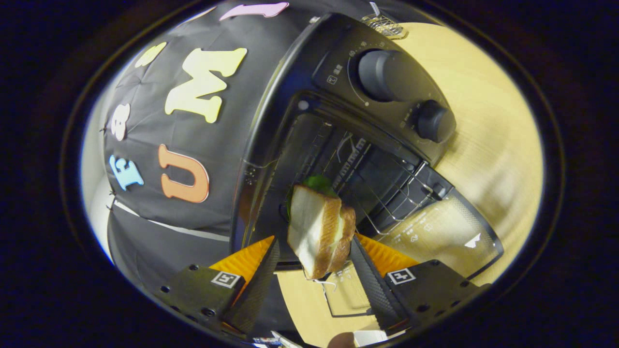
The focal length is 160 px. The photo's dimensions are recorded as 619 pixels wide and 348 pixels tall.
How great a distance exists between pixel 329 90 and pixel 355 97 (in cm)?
1.5

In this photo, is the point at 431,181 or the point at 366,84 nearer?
the point at 366,84

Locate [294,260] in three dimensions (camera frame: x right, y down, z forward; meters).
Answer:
(-0.032, 0.159, 0.217)

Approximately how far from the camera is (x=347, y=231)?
12.4cm

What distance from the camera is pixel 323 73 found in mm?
56

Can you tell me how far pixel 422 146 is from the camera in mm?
107

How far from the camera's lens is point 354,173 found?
0.218 m

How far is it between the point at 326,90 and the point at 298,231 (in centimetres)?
15.4

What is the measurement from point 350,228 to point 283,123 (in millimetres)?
109

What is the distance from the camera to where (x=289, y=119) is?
69mm

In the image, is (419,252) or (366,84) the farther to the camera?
(419,252)

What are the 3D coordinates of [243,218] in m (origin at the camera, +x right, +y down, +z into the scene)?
(-0.052, 0.036, 0.103)

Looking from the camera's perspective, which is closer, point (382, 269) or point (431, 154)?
point (382, 269)

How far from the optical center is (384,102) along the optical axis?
0.073 metres

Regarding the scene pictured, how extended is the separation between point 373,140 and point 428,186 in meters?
0.084

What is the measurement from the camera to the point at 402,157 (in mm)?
114

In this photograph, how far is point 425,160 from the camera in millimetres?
123
